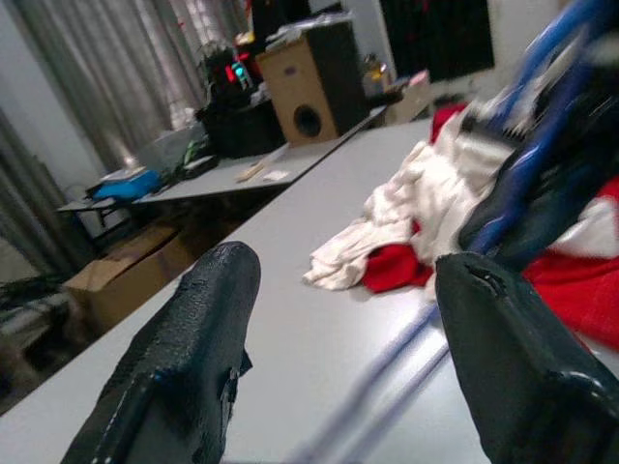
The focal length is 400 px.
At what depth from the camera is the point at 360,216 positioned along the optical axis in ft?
2.257

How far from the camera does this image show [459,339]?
3.44 inches

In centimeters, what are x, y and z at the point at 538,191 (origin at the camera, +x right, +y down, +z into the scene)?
(9.3, -1.8, 15.9)

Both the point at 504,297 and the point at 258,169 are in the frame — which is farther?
the point at 258,169

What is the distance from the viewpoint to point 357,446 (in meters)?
0.322

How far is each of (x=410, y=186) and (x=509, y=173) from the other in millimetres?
383

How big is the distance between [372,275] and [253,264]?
42.9 cm

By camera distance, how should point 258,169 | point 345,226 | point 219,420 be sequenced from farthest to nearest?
point 258,169 → point 345,226 → point 219,420

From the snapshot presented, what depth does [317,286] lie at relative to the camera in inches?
21.43

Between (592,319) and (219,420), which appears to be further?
(592,319)

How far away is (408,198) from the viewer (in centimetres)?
54.6

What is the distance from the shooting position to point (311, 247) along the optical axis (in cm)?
64.6

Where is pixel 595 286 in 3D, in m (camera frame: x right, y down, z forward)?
(0.267, 0.049, 0.365)

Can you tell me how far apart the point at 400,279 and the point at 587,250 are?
0.194 meters

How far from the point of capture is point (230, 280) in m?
0.079

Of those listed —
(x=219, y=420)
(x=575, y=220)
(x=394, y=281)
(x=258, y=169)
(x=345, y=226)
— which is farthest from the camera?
(x=258, y=169)

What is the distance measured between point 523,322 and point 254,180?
1.037 metres

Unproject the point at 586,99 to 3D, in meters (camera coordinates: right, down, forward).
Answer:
(0.109, -0.053, 0.153)

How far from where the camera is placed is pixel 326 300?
51.3cm

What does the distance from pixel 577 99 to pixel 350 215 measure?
1.814ft

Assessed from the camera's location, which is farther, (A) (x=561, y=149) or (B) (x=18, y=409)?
(B) (x=18, y=409)

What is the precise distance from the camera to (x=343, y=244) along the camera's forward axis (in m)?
0.581

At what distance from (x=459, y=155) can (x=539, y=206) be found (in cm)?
35.9
